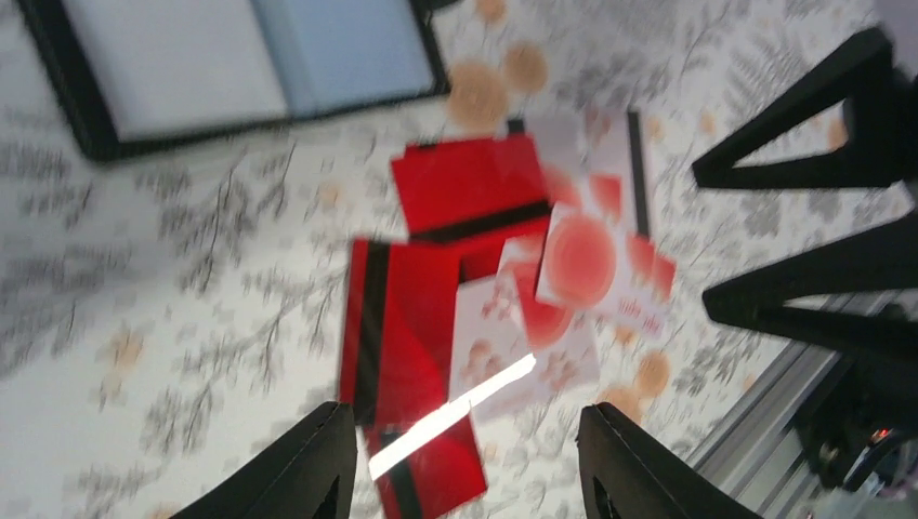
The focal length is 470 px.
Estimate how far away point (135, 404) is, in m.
0.17
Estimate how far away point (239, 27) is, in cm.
18.6
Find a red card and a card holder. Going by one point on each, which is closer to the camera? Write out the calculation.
Red card: at (403, 283), depth ≈ 22.2 cm
Card holder: at (103, 96), depth ≈ 16.8 cm
Comparison: 16.8 < 22.2
Closer: card holder
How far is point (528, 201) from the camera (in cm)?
25.8
